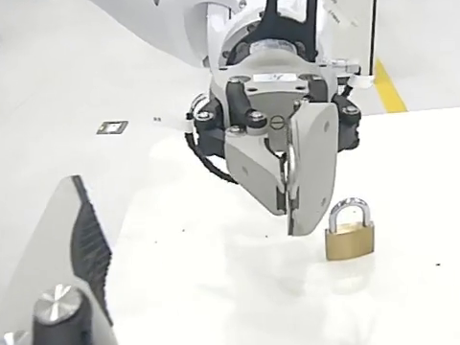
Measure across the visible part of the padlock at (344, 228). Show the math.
Actual size ~ 4.3 cm
Edge pixels: (325, 230), (374, 227)
Apparent size = sqrt((374 - 325)**2 + (230 - 227)**2) = 49 px
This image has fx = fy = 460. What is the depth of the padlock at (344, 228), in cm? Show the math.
Distance = focal length * actual size / apparent size = 460 * 4.3 / 49 = 40.4 cm
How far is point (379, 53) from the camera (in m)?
3.010
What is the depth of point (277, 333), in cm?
35.6
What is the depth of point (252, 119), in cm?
26.5
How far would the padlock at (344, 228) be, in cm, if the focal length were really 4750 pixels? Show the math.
Distance = focal length * actual size / apparent size = 4750 * 4.3 / 49 = 416.8 cm
